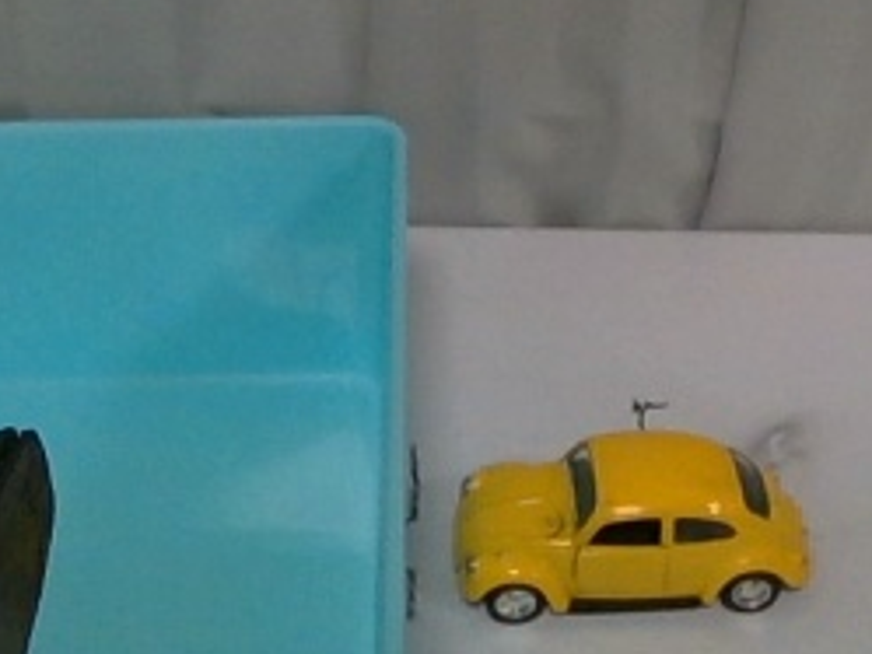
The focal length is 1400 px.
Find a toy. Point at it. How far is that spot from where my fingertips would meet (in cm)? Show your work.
Where the fingertips would meet: at (587, 440), depth ≈ 10.2 cm
Toy: at (656, 519), depth ≈ 39.6 cm
Forward = object depth - fingertip depth = 39.6 - 10.2 = 29.4 cm
Right of the fingertips ≈ 4.5 cm
Down from the fingertips ≈ 8.4 cm
Total distance = √(forward² + right² + down²) = √(29.4² + 4.5² + 8.4²) = 30.9 cm
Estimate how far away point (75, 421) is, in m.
0.473
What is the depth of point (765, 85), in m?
0.531
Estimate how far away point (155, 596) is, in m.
0.412
